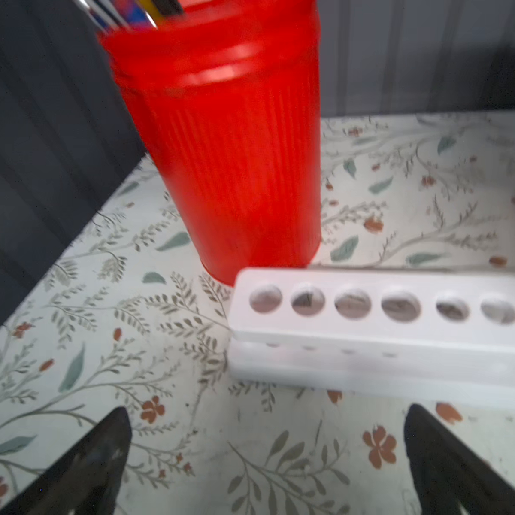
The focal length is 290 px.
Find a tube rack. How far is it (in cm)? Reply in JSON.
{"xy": [384, 330], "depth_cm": 13.0}
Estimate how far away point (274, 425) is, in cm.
15.8
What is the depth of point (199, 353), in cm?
19.1
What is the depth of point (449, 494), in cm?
7.4
